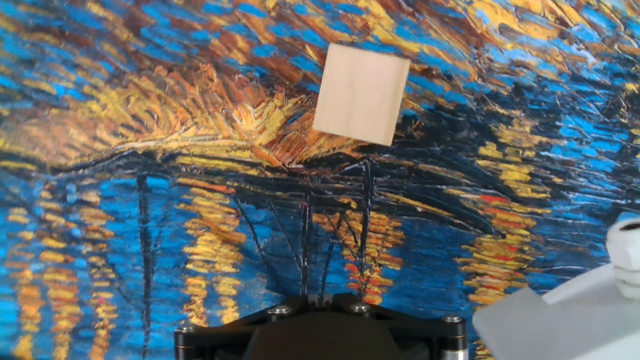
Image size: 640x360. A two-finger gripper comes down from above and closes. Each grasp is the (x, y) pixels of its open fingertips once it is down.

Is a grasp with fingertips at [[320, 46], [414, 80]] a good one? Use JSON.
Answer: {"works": true}

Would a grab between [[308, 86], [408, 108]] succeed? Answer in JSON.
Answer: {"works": true}

